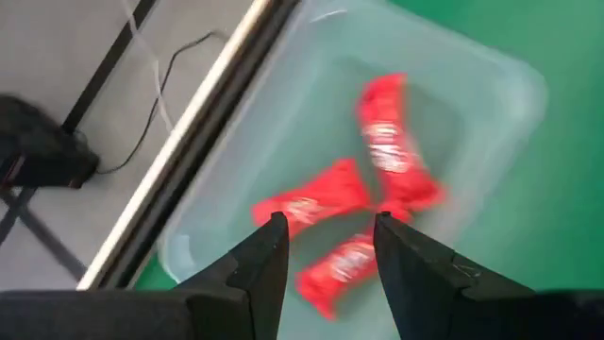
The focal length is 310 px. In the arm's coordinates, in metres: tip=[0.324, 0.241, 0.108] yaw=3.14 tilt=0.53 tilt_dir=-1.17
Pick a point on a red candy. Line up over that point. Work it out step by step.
Red candy: pixel (334, 195)
Going straight down, the gripper lands at: (354, 220)
Gap right in the image ~ -0.011 m
Gap up in the image ~ 0.017 m
Image right, in the arm's axes = (cos(yaw), sin(yaw)) = (cos(3.14), sin(3.14)) = (-1.000, 0.002)
Image up, in the arm's axes = (-sin(yaw), cos(yaw)) = (-0.002, -1.000)
Move = gap right * image right + gap up * image up = -0.011 * (-1.000, 0.002) + 0.017 * (-0.002, -1.000) = (0.011, -0.017) m
New position = tip + move = (0.324, 0.241) + (0.011, -0.017) = (0.335, 0.224) m
Distance to move = sqrt(0.011**2 + (-0.017)**2) = 0.02025 m
Lined up before the move (within 0.02 m)? 0.02025 >= 0.02, so no
